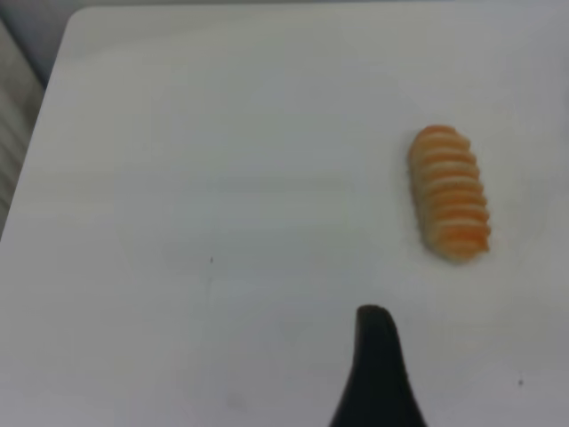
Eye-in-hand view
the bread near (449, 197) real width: 6.4 centimeters
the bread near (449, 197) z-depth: 51.1 centimeters
